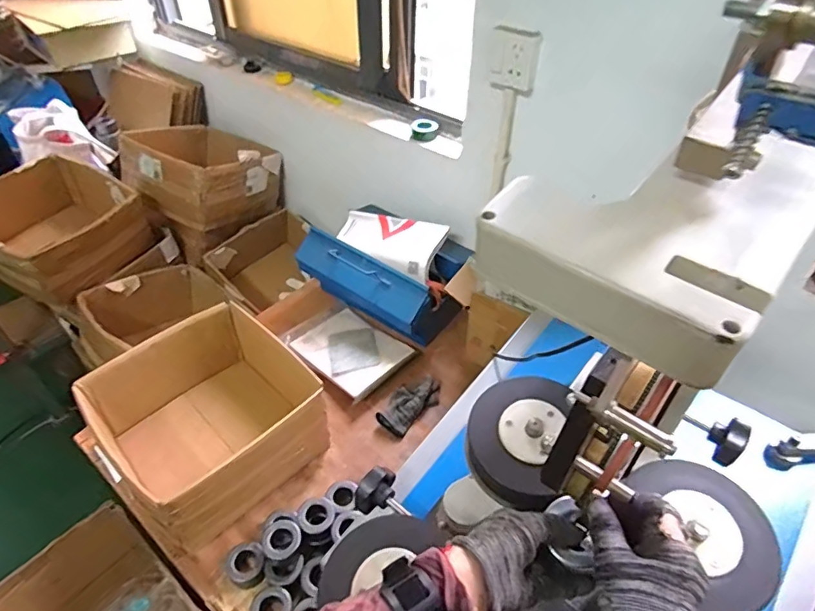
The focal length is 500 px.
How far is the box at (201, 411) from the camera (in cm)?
92.1
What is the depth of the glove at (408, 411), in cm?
105.3
